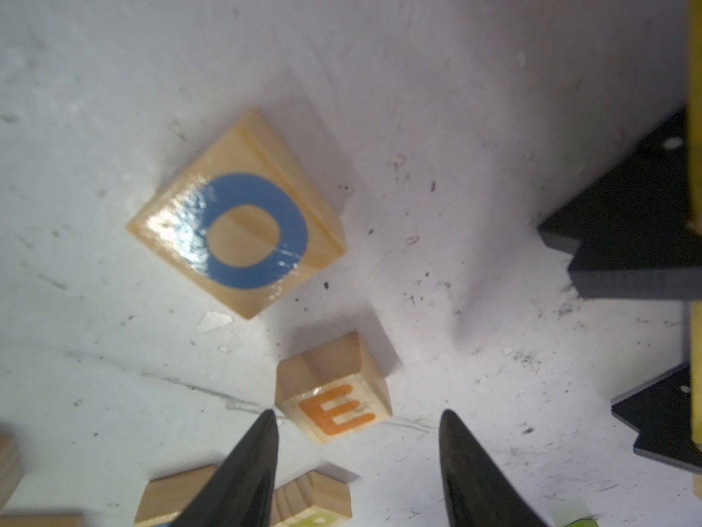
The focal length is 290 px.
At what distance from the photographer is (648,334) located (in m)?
0.123

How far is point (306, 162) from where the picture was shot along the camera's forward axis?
0.216 ft

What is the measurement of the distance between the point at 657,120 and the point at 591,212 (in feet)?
0.083

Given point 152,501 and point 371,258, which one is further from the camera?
point 152,501

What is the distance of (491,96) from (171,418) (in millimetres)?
137

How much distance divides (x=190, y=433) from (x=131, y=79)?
0.115m

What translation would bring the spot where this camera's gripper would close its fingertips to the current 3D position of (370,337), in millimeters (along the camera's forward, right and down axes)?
(5, 3, -26)

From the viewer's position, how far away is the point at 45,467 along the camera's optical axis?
0.385 ft

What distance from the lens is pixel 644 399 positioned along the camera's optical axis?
0.471 ft

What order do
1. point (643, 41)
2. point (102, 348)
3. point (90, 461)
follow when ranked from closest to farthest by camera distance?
point (643, 41) → point (102, 348) → point (90, 461)

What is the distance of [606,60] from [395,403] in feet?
0.399

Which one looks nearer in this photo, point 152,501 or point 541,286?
point 541,286

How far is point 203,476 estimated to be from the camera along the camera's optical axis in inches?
5.11

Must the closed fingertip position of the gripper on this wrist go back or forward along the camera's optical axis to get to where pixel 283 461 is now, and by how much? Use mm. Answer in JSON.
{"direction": "forward", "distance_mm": 44}

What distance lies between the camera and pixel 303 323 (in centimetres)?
9.3

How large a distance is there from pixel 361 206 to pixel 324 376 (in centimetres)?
5.0

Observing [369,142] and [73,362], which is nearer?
[369,142]

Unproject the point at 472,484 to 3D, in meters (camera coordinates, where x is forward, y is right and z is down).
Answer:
(0.068, 0.028, 0.048)

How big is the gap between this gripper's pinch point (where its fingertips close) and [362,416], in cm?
0.5

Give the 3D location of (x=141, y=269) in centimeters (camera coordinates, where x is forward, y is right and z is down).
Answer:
(7.6, -5.2, 0.1)

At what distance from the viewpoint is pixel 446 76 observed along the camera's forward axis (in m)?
0.060

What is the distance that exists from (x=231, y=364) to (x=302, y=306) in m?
0.033

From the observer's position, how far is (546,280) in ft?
0.317

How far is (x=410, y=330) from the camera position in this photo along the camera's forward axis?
10.1 cm

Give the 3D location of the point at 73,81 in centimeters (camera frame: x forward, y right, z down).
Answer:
(5.3, -4.9, -3.0)

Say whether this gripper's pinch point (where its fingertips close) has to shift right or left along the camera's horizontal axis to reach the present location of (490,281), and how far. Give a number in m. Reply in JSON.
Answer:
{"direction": "right", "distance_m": 0.041}

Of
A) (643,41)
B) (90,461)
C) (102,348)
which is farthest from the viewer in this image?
(90,461)
